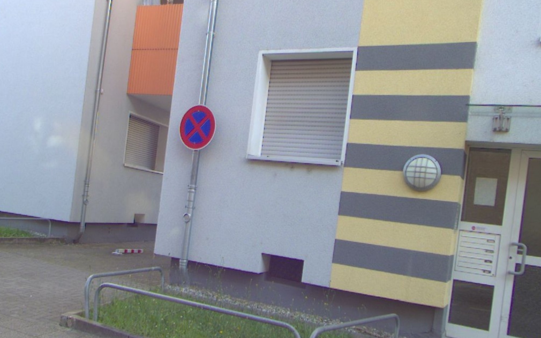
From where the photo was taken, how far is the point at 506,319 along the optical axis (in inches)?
239

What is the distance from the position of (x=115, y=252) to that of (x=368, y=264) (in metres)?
6.99

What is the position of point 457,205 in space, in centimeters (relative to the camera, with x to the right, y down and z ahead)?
(197, 39, 593)

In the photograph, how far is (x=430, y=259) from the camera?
6.00m

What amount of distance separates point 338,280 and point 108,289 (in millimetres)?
3190

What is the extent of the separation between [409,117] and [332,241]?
63.7 inches

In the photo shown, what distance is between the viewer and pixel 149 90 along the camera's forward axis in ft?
42.2

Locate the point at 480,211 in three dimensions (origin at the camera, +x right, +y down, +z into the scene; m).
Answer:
(2.33, 0.48, 6.30)

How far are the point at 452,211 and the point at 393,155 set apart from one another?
86 cm

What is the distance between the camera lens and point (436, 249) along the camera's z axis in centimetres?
601

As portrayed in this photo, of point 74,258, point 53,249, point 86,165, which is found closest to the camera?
point 74,258

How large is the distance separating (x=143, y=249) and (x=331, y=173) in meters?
7.42

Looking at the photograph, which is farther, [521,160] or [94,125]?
[94,125]

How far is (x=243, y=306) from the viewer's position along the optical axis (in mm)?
6491

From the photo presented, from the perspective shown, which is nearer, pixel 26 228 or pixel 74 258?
pixel 74 258

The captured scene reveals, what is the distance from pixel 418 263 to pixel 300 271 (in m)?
1.54

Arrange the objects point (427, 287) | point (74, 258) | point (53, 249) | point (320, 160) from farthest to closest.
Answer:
point (53, 249) > point (74, 258) > point (320, 160) > point (427, 287)

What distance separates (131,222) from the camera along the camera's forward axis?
13661mm

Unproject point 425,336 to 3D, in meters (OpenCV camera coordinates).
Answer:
(1.72, 1.82, 6.07)

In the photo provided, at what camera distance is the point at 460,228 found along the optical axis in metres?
6.34

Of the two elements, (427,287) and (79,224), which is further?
(79,224)

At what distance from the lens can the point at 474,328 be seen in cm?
613

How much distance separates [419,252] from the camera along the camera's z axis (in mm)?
6059
